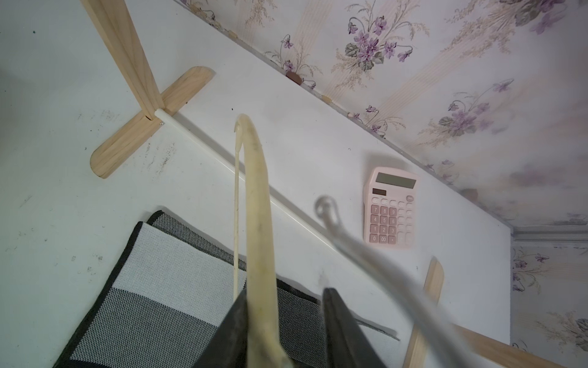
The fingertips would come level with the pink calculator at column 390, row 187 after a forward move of 30.4 centimetres.
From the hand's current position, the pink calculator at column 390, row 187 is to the right.
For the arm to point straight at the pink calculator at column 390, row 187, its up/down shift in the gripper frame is 10.9 centimetres down.
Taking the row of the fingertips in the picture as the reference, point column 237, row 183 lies above it.
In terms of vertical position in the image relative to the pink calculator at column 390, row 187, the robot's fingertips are further down.
